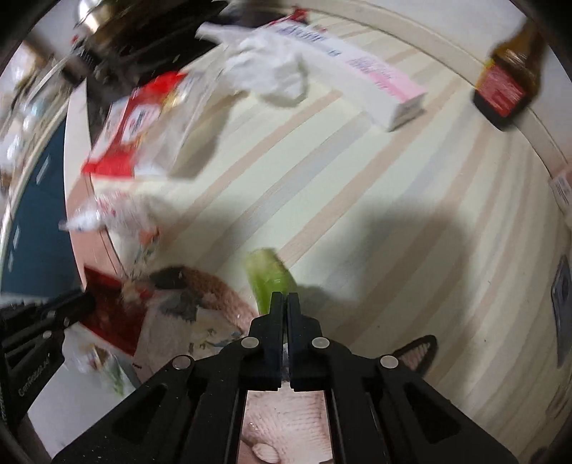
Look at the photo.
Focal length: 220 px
How far off is the spot at pixel <340, 340> from whoever took this picture? [millimetres]
128
Which is farther away in this picture, the spot at pixel <199, 122> or the spot at pixel <442, 305>?
spot at pixel <199, 122>
The spot at pixel <268, 172> closer than 80mm to the lens? Answer yes or no.
No.
I'd like to know the distance between the spot at pixel <442, 305> and the spot at pixel <268, 172>. [millimetres]
159
So how far is the spot at pixel <470, 253> from the spot at pixel <340, 340>? [millimetres]
121
